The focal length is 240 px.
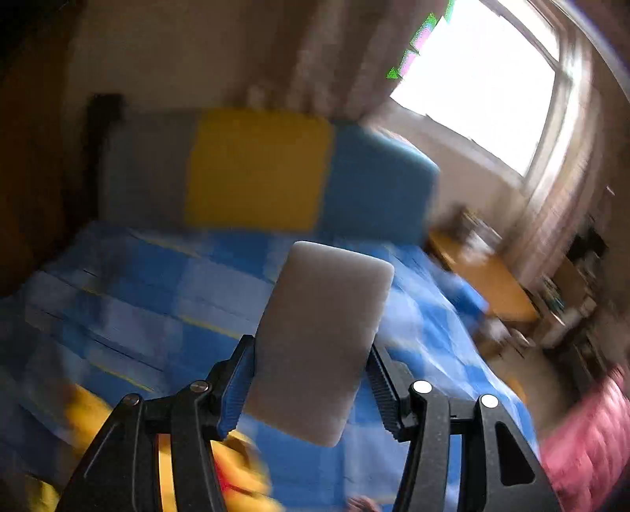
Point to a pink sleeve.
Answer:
(591, 433)

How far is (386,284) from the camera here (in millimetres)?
113

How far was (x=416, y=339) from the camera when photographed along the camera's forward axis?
1.498 feet

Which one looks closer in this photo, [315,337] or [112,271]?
[315,337]

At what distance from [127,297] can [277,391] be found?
450mm

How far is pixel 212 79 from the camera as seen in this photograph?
1.906ft

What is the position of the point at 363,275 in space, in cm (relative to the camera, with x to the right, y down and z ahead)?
(2.7, 0.0, 11.6)

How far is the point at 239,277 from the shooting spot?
1.702ft

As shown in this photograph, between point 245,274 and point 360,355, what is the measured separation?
0.46 meters

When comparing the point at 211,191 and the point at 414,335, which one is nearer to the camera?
the point at 414,335

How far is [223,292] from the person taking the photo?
1.562 feet

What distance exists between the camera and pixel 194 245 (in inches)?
20.06

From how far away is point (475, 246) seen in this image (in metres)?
1.03

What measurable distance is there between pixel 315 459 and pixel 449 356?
361 millimetres

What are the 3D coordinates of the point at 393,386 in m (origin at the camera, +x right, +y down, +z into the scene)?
(0.031, 0.040, 0.077)

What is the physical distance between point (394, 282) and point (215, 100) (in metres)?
0.83

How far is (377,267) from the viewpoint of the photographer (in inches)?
4.58

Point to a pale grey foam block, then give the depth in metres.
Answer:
[319,335], 0.109 metres
